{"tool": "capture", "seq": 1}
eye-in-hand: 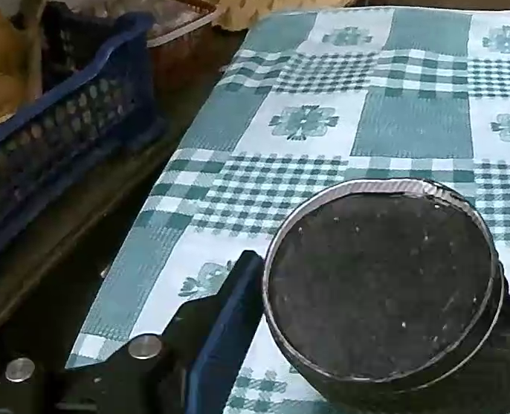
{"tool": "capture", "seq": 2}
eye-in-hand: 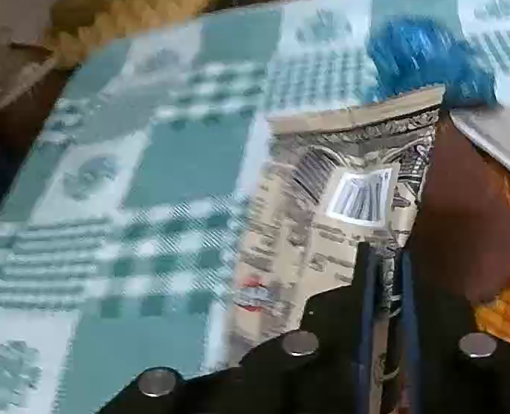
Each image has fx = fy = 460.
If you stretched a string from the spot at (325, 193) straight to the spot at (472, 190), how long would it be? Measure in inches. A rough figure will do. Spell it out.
Three inches.
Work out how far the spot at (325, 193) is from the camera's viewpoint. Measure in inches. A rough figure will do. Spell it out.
Five inches.
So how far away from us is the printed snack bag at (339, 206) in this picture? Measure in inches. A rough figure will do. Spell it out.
Five inches.
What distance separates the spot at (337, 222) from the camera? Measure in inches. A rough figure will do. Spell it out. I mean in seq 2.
Five inches.
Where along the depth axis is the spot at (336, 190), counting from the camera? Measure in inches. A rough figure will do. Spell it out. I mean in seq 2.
Five inches.
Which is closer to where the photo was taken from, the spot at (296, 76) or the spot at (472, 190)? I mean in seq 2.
The spot at (472, 190).
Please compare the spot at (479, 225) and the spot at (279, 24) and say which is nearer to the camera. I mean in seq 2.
The spot at (479, 225).
